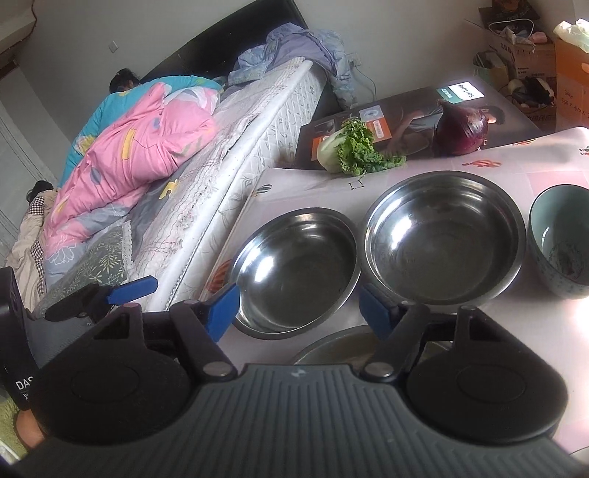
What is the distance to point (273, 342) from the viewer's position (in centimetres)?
28.3

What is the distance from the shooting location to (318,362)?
8.46 inches

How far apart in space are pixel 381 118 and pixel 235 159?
358 mm

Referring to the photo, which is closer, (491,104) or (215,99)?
(491,104)

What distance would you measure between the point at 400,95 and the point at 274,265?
22.29 inches

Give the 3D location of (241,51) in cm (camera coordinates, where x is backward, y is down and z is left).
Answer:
(-142.8, -106.7, 34.9)

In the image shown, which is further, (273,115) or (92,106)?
(92,106)

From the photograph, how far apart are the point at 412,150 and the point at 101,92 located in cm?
269.7

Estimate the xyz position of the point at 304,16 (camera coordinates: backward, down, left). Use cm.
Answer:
(-123.4, -118.4, -3.4)

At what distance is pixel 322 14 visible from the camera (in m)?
1.201

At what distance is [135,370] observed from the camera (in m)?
0.049

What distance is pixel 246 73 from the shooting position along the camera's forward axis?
1122mm

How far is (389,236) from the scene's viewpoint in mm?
274

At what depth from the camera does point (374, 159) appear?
44.4 cm

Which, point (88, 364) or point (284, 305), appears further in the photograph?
point (284, 305)

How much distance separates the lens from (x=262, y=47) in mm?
1229

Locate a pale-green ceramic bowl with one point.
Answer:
[561, 239]

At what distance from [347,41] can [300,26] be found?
0.282 m
